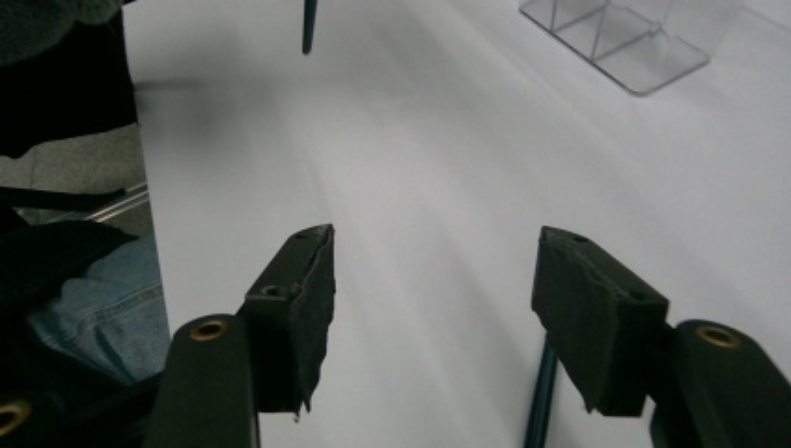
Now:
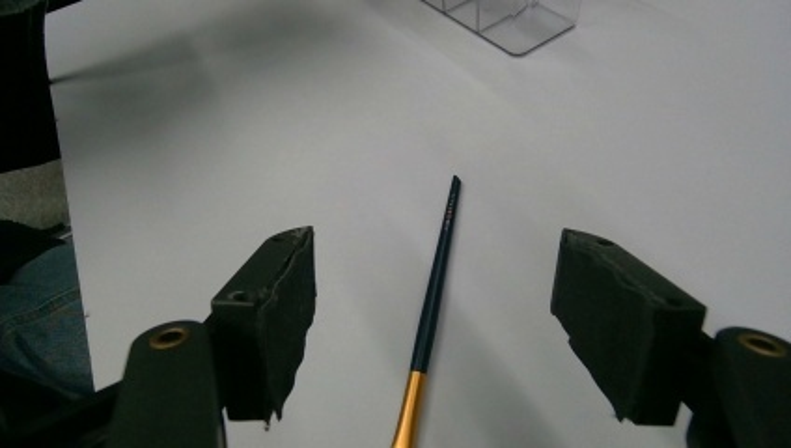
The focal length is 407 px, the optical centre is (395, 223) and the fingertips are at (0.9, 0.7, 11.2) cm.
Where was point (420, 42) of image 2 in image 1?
[524, 67]
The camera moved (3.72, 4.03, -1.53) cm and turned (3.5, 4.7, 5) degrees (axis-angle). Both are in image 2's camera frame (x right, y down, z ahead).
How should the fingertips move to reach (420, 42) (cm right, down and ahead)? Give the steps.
Same point in image 1: (524, 67)
Lens distortion: small
Without the rotation = (524, 67) rotated by (-3.5, -4.7, -5) degrees = (473, 89)
Parallax in x = 473 - 420 = 53 px
Pixels from centre = 473 - 395 = 78 px
Depth = (focal length * move right - pixels from centre * move ahead) / parallax = (407 * 3.72 - 78 * (-1.53)) / 53 = (1514.04 - (-119.34)) / 53 = 1633.38 / 53 = 30.8 cm
Right of the camera = (x - centre x) * depth / focal length = (420 - 395) * 30.8 / 407 = 1.9 cm
Down from the camera = (y - centre y) * depth / focal length = (42 - 223) * 30.8 / 407 = -13.7 cm
Offset = (right, down, depth) - fingertips = (1.9, -13.7, 30.8) - (0.9, 0.7, 11.2) = (1.0, -14.4, 19.6) cm
Between the fingers? no
